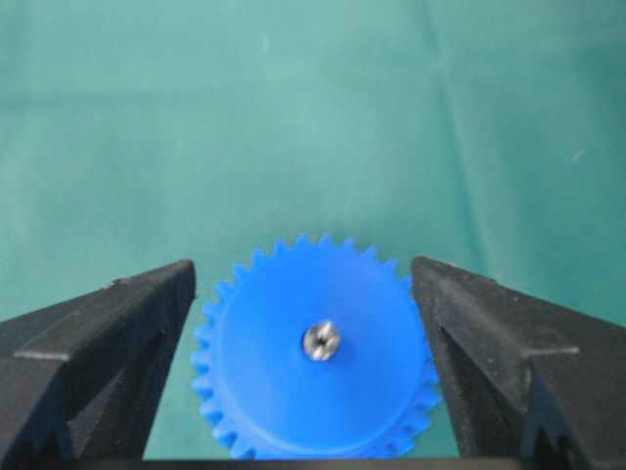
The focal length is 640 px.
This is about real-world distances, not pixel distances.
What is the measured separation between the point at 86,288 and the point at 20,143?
0.228 feet

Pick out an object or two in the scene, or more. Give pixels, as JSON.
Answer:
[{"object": "thin silver metal shaft", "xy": [322, 341]}]

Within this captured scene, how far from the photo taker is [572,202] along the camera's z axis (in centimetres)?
23.8

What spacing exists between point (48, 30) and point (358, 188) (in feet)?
0.49

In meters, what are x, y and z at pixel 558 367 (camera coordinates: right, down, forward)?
(0.033, 0.016, 0.084)

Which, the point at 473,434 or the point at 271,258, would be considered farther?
the point at 271,258

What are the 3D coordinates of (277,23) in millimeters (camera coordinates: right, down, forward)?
(-14, -94, 271)

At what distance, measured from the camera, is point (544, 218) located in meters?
0.24

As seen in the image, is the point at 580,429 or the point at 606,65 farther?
the point at 606,65

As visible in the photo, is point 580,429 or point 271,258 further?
point 271,258

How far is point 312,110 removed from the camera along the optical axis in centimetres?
25.5

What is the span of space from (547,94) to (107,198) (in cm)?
17.8

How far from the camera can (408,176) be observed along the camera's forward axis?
24.4 cm

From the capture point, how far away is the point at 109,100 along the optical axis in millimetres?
259

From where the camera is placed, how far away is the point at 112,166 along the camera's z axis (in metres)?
0.25

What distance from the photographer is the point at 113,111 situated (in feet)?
0.84

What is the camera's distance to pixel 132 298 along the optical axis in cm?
11.5

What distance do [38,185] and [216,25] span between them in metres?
0.10
